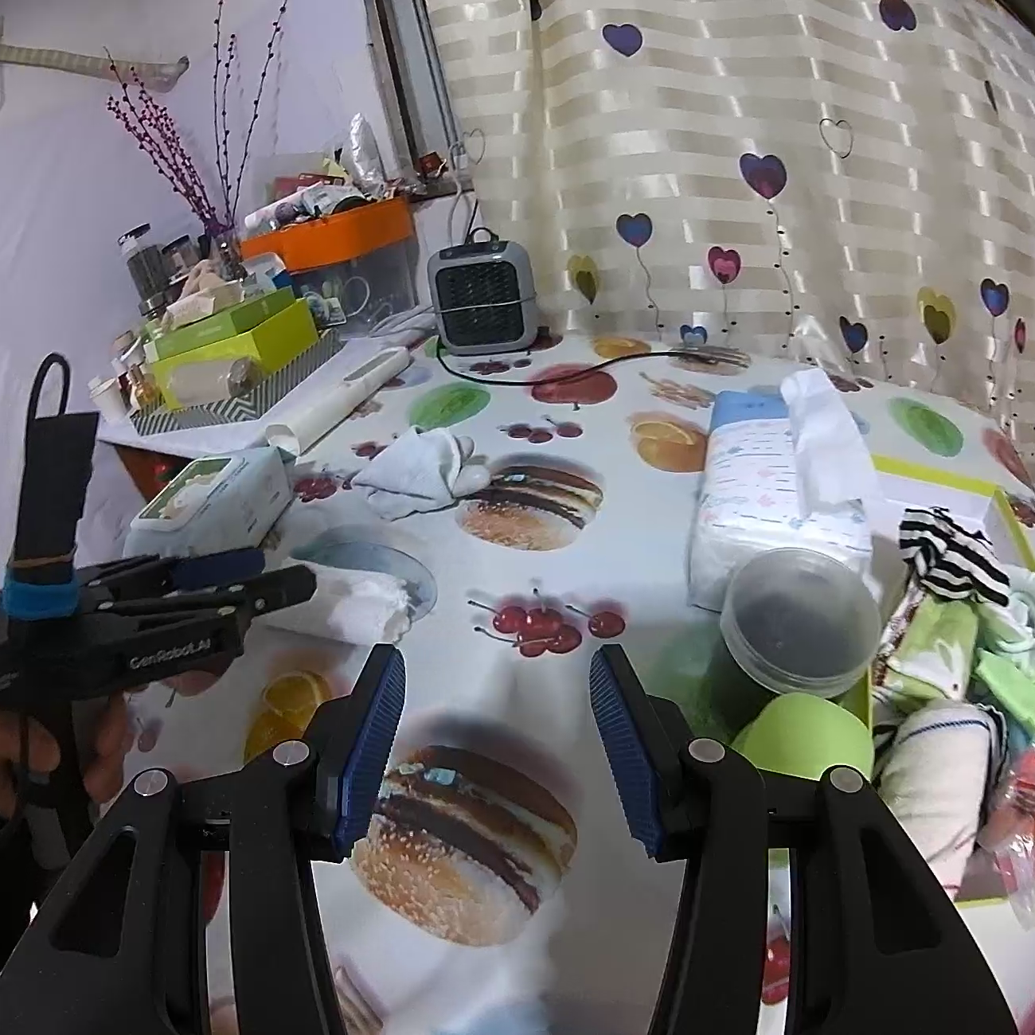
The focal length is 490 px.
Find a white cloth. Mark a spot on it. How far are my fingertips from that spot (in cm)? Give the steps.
Where the fingertips would meet: pixel (496, 669), depth ≈ 12.9 cm
White cloth: pixel (423, 472), depth ≈ 31.5 cm
Ahead = object depth - fingertip depth = 31.5 - 12.9 = 18.6 cm
Right of the fingertips ≈ -4.6 cm
Down from the fingertips ≈ -7.6 cm
Distance = sqrt(ahead^2 + right^2 + down^2) = sqrt(18.6^2 + (-4.6)^2 + (-7.6)^2) = 20.6 cm
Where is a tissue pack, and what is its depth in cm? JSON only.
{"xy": [224, 501], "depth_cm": 30.7}
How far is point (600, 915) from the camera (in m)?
0.142
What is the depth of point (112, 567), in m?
0.208
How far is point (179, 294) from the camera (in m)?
0.808
